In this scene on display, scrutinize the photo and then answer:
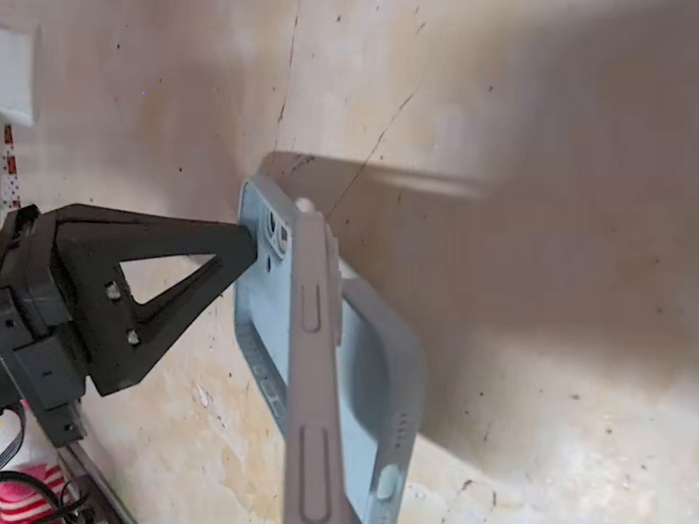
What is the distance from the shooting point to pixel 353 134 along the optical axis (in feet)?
0.744

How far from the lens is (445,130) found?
7.64 inches

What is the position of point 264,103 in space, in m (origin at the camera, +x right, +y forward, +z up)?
(-0.036, 0.269, 0.060)

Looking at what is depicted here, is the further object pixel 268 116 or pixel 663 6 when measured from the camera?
pixel 268 116

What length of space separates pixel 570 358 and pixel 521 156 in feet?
0.170

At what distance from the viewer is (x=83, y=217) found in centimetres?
25.5

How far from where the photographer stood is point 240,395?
312mm

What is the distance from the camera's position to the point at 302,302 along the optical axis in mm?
114

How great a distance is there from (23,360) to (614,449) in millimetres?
194

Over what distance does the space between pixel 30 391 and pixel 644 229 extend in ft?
0.672

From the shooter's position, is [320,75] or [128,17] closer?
[320,75]

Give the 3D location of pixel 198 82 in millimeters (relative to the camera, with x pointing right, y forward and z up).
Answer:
(-75, 314, 80)

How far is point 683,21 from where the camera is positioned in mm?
142

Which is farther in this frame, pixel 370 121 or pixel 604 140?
pixel 370 121

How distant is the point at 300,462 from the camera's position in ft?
0.262

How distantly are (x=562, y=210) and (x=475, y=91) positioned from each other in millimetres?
42

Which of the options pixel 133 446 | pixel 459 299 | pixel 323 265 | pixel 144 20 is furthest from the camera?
pixel 133 446

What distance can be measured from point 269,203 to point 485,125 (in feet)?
0.320

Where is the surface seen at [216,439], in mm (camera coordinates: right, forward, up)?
(-76, 342, -96)

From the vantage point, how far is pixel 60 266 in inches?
9.04

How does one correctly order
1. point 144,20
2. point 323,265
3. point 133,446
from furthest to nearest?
point 133,446, point 144,20, point 323,265

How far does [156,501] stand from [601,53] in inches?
15.73

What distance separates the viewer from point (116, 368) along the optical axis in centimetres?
25.1
